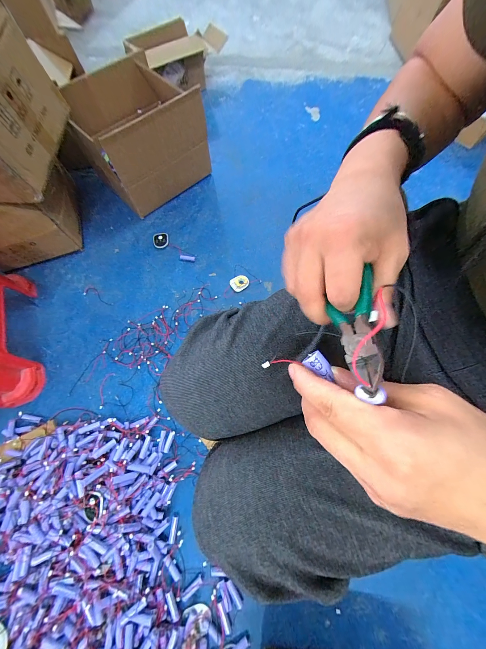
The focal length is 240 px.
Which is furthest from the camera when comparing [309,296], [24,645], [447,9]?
[24,645]

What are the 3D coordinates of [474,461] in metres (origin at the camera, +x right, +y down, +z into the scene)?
(0.095, 0.056, 0.100)

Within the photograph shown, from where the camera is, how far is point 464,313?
223 mm

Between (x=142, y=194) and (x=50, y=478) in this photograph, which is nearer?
(x=50, y=478)

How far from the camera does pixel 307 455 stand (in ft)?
0.71

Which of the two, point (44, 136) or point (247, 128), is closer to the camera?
point (44, 136)

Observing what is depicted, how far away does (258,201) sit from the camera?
2.998ft

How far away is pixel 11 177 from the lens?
0.51m

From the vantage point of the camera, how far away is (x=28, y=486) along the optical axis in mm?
545

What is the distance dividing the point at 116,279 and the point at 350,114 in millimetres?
1230

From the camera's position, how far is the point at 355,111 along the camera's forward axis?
108.7 cm

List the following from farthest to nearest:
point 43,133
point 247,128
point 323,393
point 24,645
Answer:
point 247,128 > point 43,133 > point 24,645 > point 323,393

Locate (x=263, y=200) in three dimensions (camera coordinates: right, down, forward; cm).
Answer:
(7.9, -46.8, 91.9)

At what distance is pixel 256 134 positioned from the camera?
3.368 feet

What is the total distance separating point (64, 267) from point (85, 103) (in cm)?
52.6

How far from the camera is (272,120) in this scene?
3.471 feet

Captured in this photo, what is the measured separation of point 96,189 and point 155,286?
480mm

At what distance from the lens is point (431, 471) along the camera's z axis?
0.327 ft

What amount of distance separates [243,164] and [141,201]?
439 millimetres

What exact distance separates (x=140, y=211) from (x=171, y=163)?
0.19 metres

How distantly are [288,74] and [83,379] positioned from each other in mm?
1654

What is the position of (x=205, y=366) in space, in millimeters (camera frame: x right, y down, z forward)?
(-35, 39, 226)

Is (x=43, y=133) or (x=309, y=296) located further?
(x=43, y=133)
